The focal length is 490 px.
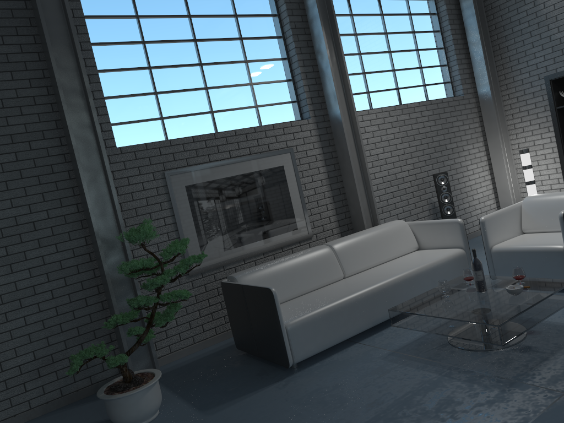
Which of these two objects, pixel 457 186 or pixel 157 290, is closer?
pixel 157 290

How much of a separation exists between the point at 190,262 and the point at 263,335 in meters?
0.92

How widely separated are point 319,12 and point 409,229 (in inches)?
99.9

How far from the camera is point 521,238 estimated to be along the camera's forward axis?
14.9 feet

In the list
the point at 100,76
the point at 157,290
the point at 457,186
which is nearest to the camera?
the point at 157,290

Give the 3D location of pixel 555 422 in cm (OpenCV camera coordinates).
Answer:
(129, 100, 231)

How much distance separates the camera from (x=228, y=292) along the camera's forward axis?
13.5 ft

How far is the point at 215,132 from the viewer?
16.7 ft

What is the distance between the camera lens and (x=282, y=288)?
166 inches

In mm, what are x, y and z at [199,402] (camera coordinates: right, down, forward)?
(-585, 1351, 3447)

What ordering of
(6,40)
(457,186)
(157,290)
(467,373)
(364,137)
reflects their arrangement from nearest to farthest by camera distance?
(467,373)
(157,290)
(6,40)
(364,137)
(457,186)

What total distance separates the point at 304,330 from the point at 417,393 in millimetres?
1000

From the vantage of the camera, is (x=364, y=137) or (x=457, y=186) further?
(x=457, y=186)

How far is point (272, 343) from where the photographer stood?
3.67m

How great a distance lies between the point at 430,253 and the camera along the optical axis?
4.80 m

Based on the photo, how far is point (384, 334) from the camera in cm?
395

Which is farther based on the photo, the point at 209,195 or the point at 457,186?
the point at 457,186

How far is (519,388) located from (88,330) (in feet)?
10.7

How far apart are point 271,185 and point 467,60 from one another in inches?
155

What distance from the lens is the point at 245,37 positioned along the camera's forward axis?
5349 millimetres

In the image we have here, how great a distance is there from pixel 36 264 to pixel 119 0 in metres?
2.58

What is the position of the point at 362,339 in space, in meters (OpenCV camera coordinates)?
(0.65, 1.04, 3.96)

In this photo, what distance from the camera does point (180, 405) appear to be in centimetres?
348
